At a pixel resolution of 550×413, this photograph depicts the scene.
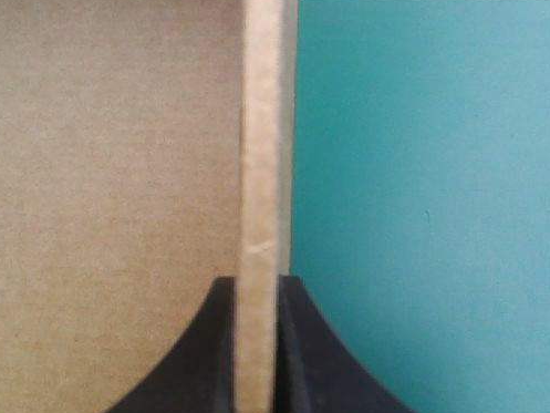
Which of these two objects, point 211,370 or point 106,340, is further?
point 106,340

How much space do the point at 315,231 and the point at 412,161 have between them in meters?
0.096

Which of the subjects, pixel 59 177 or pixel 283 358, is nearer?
pixel 283 358

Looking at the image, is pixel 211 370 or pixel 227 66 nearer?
pixel 211 370

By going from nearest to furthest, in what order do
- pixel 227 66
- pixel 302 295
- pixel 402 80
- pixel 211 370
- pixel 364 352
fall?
pixel 211 370
pixel 302 295
pixel 227 66
pixel 364 352
pixel 402 80

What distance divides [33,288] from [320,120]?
0.341m

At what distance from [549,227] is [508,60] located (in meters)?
0.149

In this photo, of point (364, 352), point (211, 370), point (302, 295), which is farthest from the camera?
point (364, 352)

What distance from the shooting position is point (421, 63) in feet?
1.576

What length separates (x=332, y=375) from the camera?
0.083m

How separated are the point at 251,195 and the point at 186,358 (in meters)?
0.027

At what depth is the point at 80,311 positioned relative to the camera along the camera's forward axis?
18.8 centimetres

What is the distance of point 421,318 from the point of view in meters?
0.390

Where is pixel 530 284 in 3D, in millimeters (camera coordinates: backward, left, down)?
(-379, -170, 51)

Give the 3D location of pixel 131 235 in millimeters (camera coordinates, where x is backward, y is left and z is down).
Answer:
(-186, 49, 10)

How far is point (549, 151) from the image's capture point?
413 millimetres

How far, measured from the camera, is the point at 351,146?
46.7 centimetres

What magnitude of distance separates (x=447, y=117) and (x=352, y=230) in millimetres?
123

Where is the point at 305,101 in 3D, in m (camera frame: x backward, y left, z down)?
(-0.503, -0.029, -0.098)

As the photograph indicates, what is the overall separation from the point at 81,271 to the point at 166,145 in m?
0.052

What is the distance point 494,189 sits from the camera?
413 mm

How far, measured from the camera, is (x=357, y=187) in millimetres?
449

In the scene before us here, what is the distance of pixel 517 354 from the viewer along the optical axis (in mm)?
363
